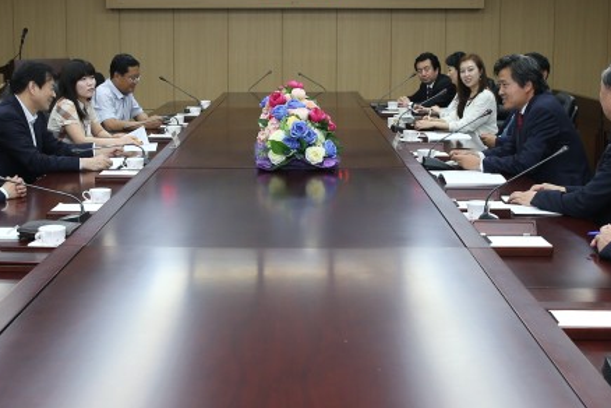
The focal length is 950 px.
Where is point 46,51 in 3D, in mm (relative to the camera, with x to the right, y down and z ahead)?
(-2678, -1580, 9696)

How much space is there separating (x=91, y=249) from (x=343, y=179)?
1339 millimetres

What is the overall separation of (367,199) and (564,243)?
609mm

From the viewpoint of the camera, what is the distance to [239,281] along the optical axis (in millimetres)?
2012

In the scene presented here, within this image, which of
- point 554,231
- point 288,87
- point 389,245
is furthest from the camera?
point 288,87

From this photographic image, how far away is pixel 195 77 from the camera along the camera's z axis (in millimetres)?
9822

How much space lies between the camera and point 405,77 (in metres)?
9.80

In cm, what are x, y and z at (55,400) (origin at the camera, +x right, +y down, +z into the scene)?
(-36, 28, 137)

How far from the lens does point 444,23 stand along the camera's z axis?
9.73 metres

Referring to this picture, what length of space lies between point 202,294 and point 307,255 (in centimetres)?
42

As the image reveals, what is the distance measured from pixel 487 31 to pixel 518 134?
535 centimetres

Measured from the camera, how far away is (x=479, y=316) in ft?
5.87

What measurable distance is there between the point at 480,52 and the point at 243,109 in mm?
4080

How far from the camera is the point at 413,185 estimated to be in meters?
3.32

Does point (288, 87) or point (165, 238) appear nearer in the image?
point (165, 238)

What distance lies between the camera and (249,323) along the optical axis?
173 cm

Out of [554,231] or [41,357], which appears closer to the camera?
[41,357]

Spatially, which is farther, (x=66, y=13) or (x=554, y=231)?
(x=66, y=13)

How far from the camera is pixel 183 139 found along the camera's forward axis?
15.7ft

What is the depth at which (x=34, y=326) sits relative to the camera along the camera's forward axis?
5.59ft

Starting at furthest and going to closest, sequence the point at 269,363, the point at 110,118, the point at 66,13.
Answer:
the point at 66,13, the point at 110,118, the point at 269,363

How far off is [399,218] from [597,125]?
5.45 metres

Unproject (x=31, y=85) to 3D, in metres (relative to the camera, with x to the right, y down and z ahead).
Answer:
(-1.35, -0.58, 4.62)
